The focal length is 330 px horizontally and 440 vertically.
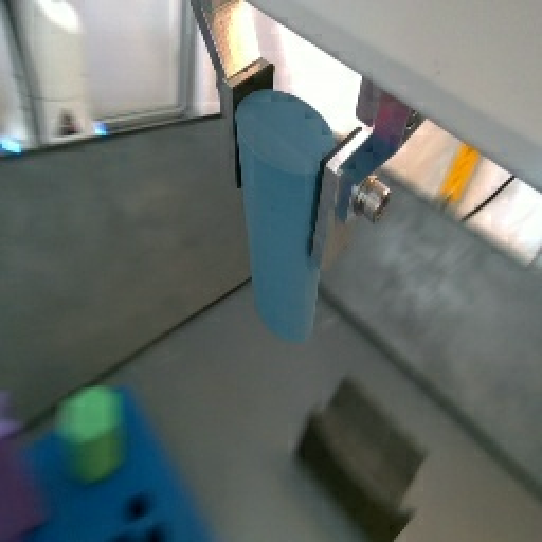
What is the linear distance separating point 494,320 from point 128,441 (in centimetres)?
51.7

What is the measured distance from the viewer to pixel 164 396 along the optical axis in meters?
0.412

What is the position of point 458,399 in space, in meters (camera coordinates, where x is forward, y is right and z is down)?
(0.491, 0.289, 0.141)

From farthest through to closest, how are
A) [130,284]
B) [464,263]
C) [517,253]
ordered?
1. [517,253]
2. [464,263]
3. [130,284]

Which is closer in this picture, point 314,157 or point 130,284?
point 314,157

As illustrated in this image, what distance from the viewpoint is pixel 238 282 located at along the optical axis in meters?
0.555

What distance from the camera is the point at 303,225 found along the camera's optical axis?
12.8cm

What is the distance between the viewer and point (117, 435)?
0.963ft

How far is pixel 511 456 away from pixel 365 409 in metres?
0.222

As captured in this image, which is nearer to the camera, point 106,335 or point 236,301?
point 106,335

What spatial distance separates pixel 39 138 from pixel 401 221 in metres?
0.610

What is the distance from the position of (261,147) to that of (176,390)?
1.167 feet

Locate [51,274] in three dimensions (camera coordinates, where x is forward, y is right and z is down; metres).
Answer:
(0.375, -0.243, 0.001)

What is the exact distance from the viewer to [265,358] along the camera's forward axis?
48.4cm

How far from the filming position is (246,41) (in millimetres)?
126

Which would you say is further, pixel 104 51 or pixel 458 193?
pixel 104 51

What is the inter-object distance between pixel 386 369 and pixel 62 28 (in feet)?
2.026

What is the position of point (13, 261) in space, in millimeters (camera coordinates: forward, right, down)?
(352, -269, -9)

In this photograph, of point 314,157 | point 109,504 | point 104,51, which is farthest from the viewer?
point 104,51

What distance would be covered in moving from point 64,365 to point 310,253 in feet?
1.170

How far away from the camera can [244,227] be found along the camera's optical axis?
22.43 inches

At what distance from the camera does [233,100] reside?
128 mm

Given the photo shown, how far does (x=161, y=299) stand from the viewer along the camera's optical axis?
1.517ft
